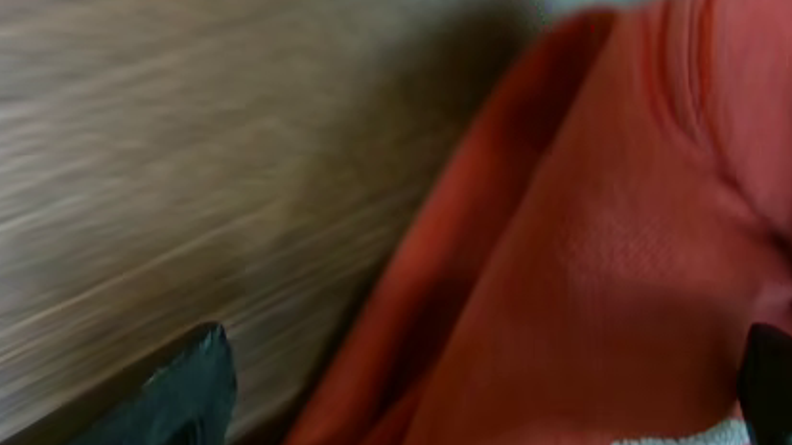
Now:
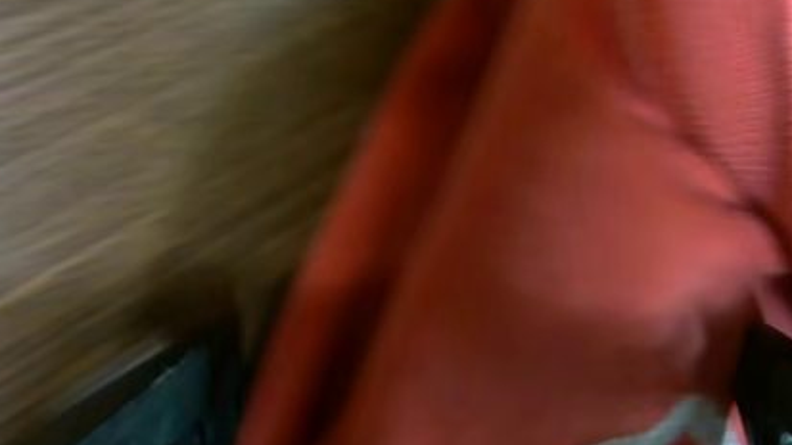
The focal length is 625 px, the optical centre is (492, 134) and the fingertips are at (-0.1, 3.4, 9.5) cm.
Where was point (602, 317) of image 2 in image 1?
[647, 320]
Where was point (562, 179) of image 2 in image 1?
[621, 200]
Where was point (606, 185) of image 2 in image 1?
[655, 208]
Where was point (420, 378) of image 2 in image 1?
[483, 355]
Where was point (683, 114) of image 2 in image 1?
[724, 159]
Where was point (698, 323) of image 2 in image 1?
[725, 332]
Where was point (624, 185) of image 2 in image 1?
[669, 209]
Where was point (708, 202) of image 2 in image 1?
[742, 233]
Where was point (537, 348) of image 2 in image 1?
[584, 337]
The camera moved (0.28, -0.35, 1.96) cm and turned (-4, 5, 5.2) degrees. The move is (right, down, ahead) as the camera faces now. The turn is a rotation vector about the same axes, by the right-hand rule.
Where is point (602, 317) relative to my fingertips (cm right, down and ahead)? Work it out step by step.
Same point in image 1: (647, 320)
Lens distortion: small
Without the rotation = (647, 320) rotated by (4, -5, -5.2) degrees = (602, 259)
Parallax in y = 259 - 317 = -58 px
Pixels from centre = 259 - 134 = 125 px
Depth = (focal length * move down - pixels from centre * move ahead) / parallax = (625 * (-0.35) - 125 * 1.96) / (-58) = (-218.75 - 245) / (-58) = -463.75 / (-58) = 8.0 cm
Right of the camera = (x - centre x) * depth / focal length = (602 - 492) * 8.0 / 625 = 1.4 cm
Down from the camera = (y - centre y) * depth / focal length = (317 - 134) * 8.0 / 625 = 2.3 cm
From the fingertips = (right, down, depth) - fingertips = (1.4, 2.3, 8.0) - (-0.1, 3.4, 9.5) = (1.5, -1.1, -1.5) cm
Is that point where the fingertips would close? maybe
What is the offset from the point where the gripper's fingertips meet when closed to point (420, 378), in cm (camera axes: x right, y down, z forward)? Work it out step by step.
Same point in image 1: (483, 355)
Lens distortion: small
Without the rotation = (483, 355) rotated by (4, -5, -5.2) degrees = (447, 310)
Parallax in y = 310 - 378 = -68 px
Pixels from centre = 310 - 134 = 176 px
Depth = (focal length * move down - pixels from centre * move ahead) / parallax = (625 * (-0.35) - 176 * 1.96) / (-68) = (-218.75 - 344.96) / (-68) = -563.71 / (-68) = 8.3 cm
Right of the camera = (x - centre x) * depth / focal length = (420 - 492) * 8.3 / 625 = -1.0 cm
Down from the camera = (y - centre y) * depth / focal length = (378 - 134) * 8.3 / 625 = 3.2 cm
From the fingertips = (right, down, depth) - fingertips = (-1.0, 3.2, 8.3) - (-0.1, 3.4, 9.5) = (-0.9, -0.2, -1.2) cm
Is that point where the fingertips would close? yes
